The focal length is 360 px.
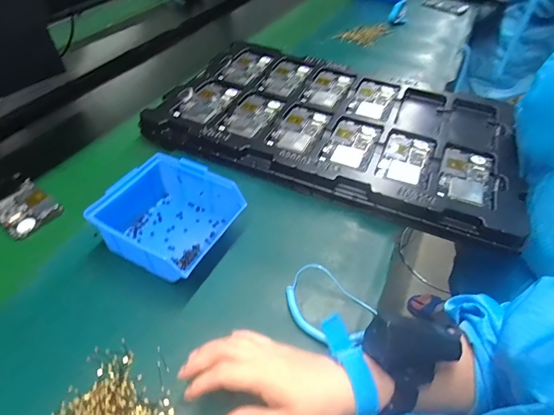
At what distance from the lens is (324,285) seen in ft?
1.383

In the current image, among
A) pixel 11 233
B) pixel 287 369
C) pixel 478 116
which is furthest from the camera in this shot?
pixel 478 116

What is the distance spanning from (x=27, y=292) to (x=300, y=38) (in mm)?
1461

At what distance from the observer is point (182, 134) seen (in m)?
0.538

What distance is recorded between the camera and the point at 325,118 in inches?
22.98

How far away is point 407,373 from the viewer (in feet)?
0.886

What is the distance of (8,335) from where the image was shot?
0.370 meters

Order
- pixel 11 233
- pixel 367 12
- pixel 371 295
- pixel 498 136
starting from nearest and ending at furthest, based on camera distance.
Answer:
pixel 371 295 → pixel 11 233 → pixel 498 136 → pixel 367 12

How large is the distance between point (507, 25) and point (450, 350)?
143.5cm

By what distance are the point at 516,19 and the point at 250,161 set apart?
4.127 feet

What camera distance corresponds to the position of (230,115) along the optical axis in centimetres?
58.2

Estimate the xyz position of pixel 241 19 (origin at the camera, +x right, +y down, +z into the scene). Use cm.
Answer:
(-15.8, -83.3, 158.8)

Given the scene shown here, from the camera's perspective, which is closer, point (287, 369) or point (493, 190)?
point (287, 369)

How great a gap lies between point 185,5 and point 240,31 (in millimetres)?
542

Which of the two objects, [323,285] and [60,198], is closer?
[323,285]

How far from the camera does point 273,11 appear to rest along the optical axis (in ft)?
4.889

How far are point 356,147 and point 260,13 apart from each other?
4.061 ft

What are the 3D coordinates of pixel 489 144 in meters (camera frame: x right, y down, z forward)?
(0.342, -0.102, 0.576)

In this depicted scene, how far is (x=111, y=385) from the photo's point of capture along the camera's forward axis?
31.9 cm

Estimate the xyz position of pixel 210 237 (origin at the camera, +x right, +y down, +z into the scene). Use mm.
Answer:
(-82, 37, 444)

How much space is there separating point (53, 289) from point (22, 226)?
0.109 metres

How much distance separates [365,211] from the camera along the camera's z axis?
1.571 ft

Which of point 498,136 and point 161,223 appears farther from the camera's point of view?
point 498,136
